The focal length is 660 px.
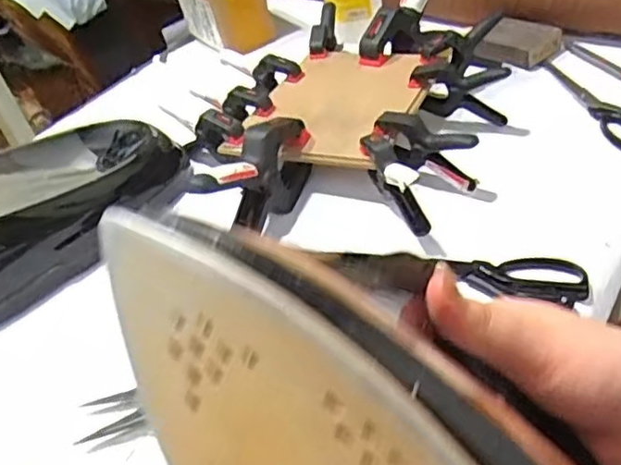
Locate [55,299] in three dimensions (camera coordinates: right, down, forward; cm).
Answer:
(-22.3, 5.9, 62.7)

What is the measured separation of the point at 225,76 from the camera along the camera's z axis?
80.3 centimetres

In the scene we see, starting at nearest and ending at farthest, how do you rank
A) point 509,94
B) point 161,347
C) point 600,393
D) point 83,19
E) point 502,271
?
point 161,347
point 600,393
point 502,271
point 509,94
point 83,19

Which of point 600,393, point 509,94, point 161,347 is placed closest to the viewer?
point 161,347

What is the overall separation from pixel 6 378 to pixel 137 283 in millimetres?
430

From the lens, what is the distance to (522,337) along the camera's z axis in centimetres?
26.0

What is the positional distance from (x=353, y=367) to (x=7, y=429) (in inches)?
17.44

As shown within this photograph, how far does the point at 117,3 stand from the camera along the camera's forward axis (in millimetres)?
1459

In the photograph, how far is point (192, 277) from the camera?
0.193 m

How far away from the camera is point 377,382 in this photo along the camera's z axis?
0.173 metres

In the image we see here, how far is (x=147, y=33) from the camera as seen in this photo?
5.060ft

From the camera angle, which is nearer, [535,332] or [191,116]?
[535,332]

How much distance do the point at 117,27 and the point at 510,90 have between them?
3.551 feet

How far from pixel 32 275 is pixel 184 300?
47.9 centimetres

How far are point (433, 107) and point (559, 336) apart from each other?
0.481m

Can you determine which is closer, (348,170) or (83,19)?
(348,170)

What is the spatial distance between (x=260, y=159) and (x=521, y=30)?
1.264 ft

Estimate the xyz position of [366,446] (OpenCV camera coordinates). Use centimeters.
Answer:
(1.6, 5.8, 17.8)

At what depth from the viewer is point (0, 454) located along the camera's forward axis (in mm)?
517

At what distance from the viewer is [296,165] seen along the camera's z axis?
25.99 inches

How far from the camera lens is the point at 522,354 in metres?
0.260

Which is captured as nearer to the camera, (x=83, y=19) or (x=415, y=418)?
(x=415, y=418)

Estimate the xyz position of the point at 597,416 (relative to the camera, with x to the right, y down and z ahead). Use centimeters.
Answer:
(12.2, 7.9, 26.5)
